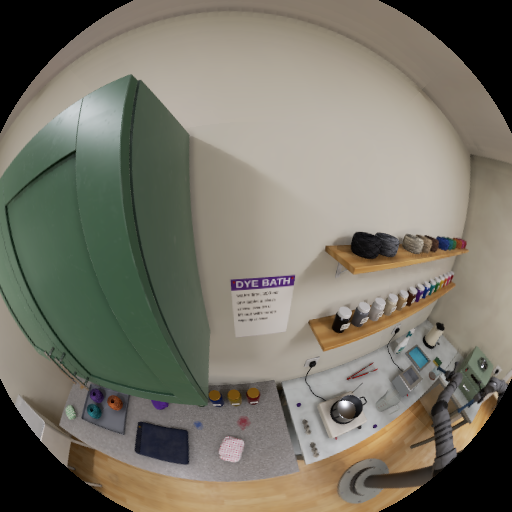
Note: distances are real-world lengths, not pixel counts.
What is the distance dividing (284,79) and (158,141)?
0.414 meters

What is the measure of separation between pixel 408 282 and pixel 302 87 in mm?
1089

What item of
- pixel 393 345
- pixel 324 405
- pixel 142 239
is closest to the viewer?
pixel 142 239

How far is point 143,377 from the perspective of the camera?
0.254 meters

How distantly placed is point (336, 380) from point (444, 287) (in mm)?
1120

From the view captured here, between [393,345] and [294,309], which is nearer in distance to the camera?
[294,309]

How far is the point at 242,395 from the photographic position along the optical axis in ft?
2.492

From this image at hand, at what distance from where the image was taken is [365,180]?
44.8 cm

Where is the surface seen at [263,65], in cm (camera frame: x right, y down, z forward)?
(2.1, -53.4, 26.3)

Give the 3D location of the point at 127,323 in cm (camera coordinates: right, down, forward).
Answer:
(-17.8, 9.4, 17.7)

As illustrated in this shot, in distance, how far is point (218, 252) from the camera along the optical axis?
47.8cm

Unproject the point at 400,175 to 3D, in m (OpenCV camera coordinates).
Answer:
(0.573, -0.319, 0.453)

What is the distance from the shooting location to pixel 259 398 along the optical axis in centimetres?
70.1

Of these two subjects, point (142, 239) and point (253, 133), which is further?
point (253, 133)

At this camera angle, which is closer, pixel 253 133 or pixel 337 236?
pixel 253 133

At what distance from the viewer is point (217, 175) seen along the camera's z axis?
1.287 feet

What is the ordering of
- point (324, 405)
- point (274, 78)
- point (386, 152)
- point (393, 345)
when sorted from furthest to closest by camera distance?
point (393, 345)
point (324, 405)
point (386, 152)
point (274, 78)

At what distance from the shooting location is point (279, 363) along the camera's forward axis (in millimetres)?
779

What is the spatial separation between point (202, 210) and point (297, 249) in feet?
0.980

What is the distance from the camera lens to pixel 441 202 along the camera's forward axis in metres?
0.542

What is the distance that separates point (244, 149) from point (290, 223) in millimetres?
240

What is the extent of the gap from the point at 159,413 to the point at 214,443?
1.165 feet

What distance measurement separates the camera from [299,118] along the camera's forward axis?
1.151ft
